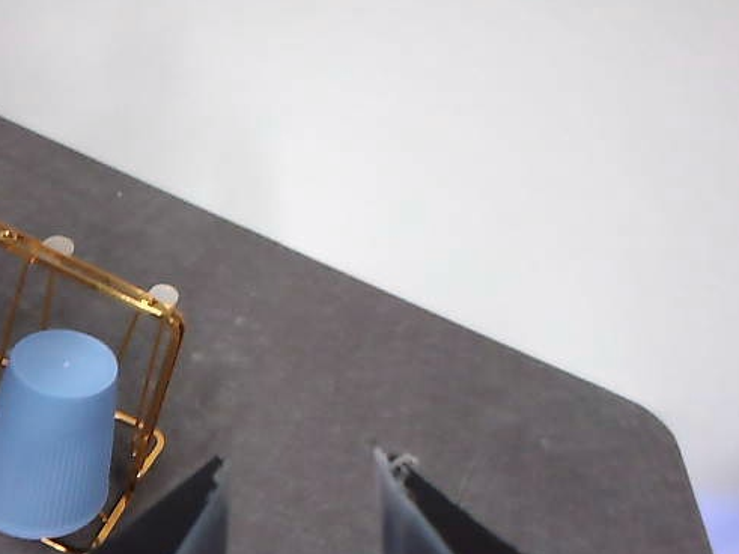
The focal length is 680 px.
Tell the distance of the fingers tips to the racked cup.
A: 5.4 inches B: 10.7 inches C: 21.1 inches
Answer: B: 10.7 inches
